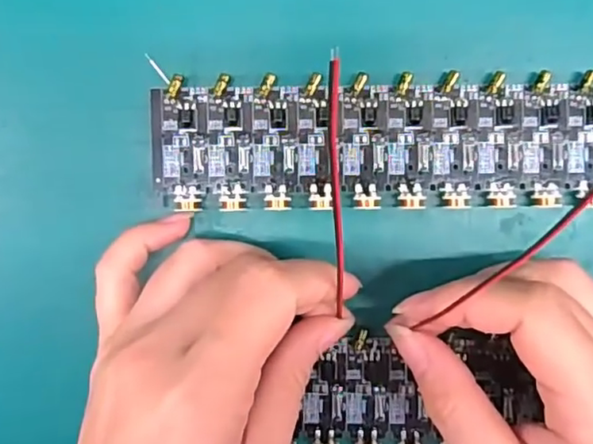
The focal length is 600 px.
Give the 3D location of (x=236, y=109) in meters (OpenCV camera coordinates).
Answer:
(-0.021, -0.039, 0.208)

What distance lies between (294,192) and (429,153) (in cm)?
4.9

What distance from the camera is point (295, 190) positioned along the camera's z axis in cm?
21.1

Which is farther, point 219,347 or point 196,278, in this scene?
point 196,278

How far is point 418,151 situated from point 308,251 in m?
0.053

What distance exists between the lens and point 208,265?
0.633ft

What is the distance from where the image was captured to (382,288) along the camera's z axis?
0.719ft

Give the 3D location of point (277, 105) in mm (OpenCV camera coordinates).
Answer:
(-7, -41, 208)

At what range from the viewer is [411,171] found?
0.691 ft

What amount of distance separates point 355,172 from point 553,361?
0.290 ft

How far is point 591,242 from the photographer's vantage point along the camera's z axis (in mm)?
217

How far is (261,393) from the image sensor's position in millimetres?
184

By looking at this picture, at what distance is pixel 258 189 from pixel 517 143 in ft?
0.303

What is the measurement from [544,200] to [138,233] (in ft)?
0.463

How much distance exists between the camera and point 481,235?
0.712 ft

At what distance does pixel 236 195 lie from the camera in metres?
0.210

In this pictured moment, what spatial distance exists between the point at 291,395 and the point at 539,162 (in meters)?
0.117

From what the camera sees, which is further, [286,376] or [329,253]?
[329,253]

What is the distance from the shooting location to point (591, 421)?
16.1 centimetres

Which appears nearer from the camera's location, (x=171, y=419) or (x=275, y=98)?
(x=171, y=419)

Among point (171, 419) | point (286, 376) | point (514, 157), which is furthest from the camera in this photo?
point (514, 157)

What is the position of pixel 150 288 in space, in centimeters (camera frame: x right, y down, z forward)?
(-4.6, 2.1, 19.0)

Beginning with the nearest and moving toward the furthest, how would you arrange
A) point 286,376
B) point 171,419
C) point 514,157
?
point 171,419 < point 286,376 < point 514,157
